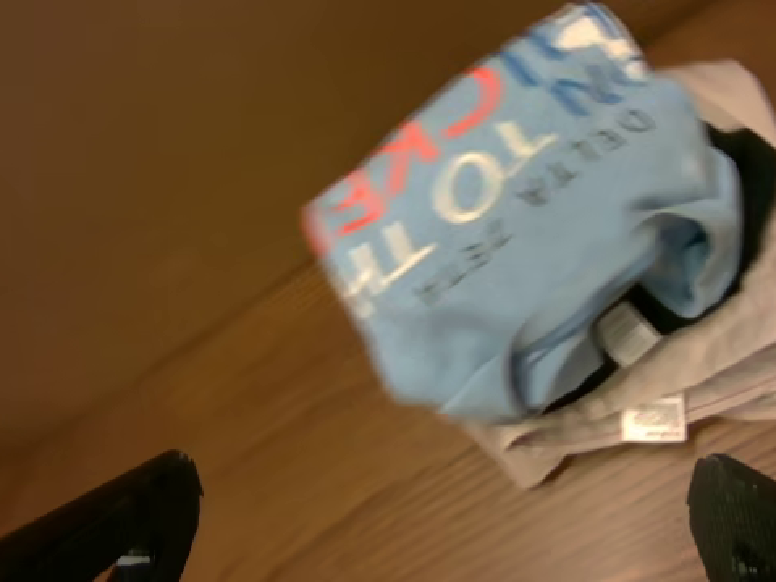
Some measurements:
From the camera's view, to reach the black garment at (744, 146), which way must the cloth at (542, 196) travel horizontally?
right
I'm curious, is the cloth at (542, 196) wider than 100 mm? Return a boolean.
true
